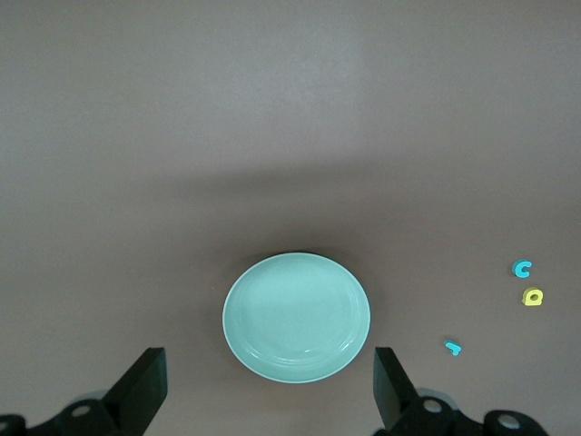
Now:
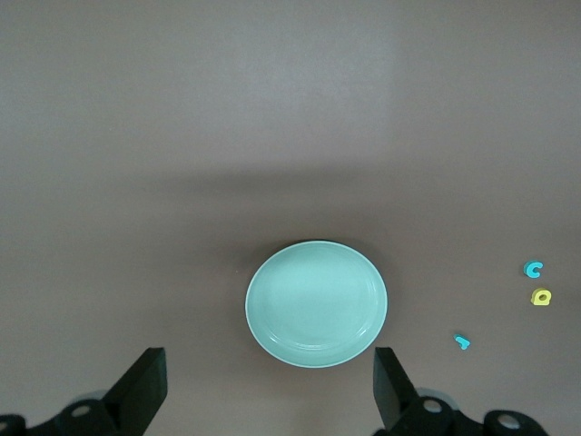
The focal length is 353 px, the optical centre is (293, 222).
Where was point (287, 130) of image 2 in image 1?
[253, 139]
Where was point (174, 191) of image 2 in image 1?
[142, 208]
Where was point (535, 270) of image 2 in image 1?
[524, 269]
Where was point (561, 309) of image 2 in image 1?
[554, 308]
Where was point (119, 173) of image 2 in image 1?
[84, 193]
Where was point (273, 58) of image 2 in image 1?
[233, 66]
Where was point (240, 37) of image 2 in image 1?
[196, 47]
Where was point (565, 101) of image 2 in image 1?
[541, 92]
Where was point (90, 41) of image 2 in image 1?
[42, 60]
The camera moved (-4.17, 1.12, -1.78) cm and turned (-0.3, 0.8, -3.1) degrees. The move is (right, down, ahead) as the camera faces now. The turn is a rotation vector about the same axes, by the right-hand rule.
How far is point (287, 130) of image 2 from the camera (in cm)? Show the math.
Match in image 1: (253, 139)
Lens distortion: small
With the camera's turn undone = (253, 139) rotated by (0.3, -0.8, 3.1) degrees = (253, 135)
Disparity in x = 253 - 287 = -34 px
Pixels from centre = 253 - 293 = -40 px
Depth = (focal length × move right - pixels from centre × move ahead) / disparity = (353 × (-4.17) - (-40) × (-1.78)) / (-34) = (-1472.01 - 71.2) / (-34) = -1543.21 / (-34) = 45.4 cm
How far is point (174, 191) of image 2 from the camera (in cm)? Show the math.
Match in image 1: (142, 208)
Lens distortion: small
With the camera's turn undone = (142, 208) rotated by (0.3, -0.8, 3.1) degrees = (137, 198)
Disparity in x = 137 - 174 = -37 px
Pixels from centre = 137 - 293 = -156 px
Depth = (focal length × move right - pixels from centre × move ahead) / disparity = (353 × (-4.17) - (-156) × (-1.78)) / (-37) = (-1472.01 - 277.68) / (-37) = -1749.69 / (-37) = 47.3 cm
